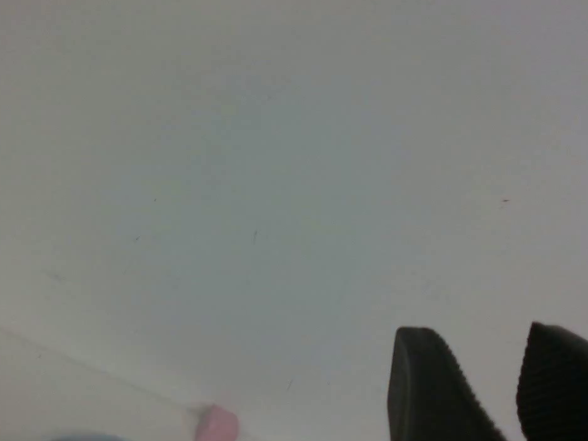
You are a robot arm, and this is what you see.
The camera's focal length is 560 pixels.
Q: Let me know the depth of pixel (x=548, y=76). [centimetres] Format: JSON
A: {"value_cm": 51.9}
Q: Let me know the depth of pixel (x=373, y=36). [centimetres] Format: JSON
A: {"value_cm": 48.5}
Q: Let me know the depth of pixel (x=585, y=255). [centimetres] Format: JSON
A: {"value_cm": 61.3}
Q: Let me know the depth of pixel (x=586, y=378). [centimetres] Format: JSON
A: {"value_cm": 9.9}
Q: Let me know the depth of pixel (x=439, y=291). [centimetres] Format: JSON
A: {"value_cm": 61.3}
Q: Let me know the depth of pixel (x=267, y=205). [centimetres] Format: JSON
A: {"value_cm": 54.5}
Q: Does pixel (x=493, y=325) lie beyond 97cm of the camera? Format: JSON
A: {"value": false}
